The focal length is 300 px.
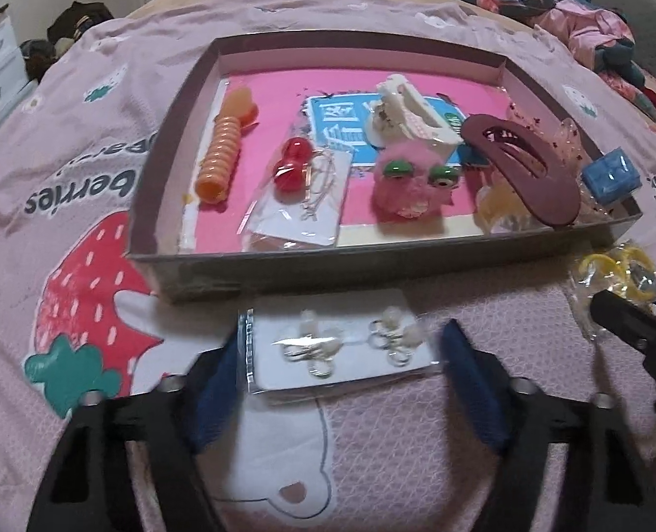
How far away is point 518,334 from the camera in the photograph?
116 millimetres

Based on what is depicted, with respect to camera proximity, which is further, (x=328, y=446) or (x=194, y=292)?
(x=194, y=292)

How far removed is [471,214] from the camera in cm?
15.5

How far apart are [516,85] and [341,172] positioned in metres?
0.246

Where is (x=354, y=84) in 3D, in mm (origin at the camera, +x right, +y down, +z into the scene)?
(21, -152, 220)

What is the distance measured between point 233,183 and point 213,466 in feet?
0.456

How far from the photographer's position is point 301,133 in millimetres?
180

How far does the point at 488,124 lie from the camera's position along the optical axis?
0.154 meters

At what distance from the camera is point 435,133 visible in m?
0.151

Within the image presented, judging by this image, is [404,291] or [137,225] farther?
[404,291]

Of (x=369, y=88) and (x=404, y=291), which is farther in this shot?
(x=369, y=88)

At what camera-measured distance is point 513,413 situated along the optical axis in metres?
0.063

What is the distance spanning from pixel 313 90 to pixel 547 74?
362 millimetres

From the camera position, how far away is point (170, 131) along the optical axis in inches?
5.51

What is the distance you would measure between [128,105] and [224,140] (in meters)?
0.133

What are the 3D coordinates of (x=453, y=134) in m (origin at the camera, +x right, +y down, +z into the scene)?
(0.072, -0.076, 0.152)

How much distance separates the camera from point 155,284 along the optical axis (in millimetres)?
111

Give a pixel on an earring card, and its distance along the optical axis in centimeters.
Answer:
(341, 346), 10.6 centimeters

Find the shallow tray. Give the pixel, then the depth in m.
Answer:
[386, 258], 0.107 m
